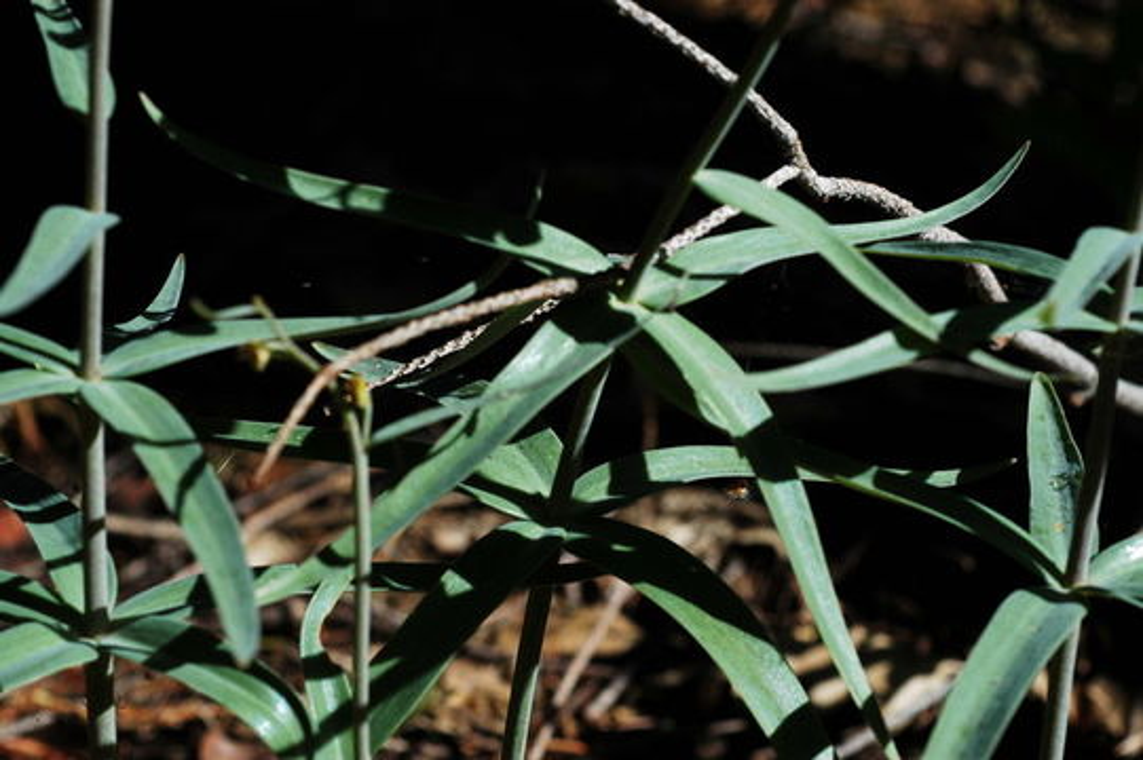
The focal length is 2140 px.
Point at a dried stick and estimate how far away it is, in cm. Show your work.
Position in the image: (406, 336)
Opposite edges: (254, 476), (571, 277)
Span in pixels = sqrt((571 - 254)**2 + (476 - 277)**2) = 374 px
Real span ~ 7.0 cm
Depth = focal length * real span / span in pixels = 2140 * 7.0 / 374 = 40.1 cm
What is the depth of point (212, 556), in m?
0.386
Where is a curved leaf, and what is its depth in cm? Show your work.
Position in the image: (402, 207)
Opposite edges: (153, 119), (609, 267)
Span in pixels = sqrt((609 - 153)**2 + (267 - 119)**2) = 479 px
Real span ~ 9.4 cm
Depth = focal length * real span / span in pixels = 2140 * 9.4 / 479 = 42.0 cm
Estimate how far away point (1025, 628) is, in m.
0.427
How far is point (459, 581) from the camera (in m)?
0.444
